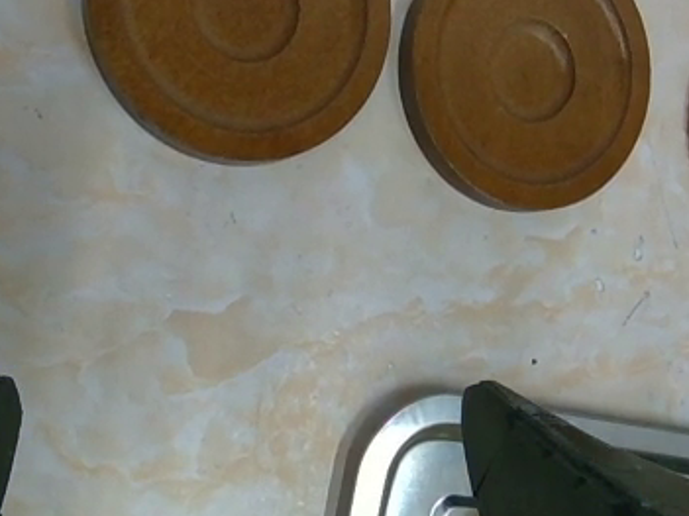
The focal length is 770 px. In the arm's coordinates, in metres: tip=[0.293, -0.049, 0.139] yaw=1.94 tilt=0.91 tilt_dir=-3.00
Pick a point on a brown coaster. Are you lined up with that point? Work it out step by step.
Brown coaster: at (236, 2)
Going straight down, the gripper lands at: (148, 362)
Error right in the image ≈ 0.029 m
Error up in the image ≈ 0.125 m
Image right, in the arm's axes = (cos(yaw), sin(yaw)) = (cos(1.94), sin(1.94)) = (-0.361, 0.933)
Image up, in the arm's axes = (-sin(yaw), cos(yaw)) = (-0.933, -0.361)
Move = error right × image right + error up × image up = 0.029 × (-0.361, 0.933) + 0.125 × (-0.933, -0.361) = (-0.127, -0.018) m
Target = tip + move = (0.293, -0.049) + (-0.127, -0.018) = (0.166, -0.067) m
Distance to move = √((-0.127)² + (-0.018)²) = 0.128 m
Lined up (within 0.02 m)? 0.128 ≥ 0.02, so no
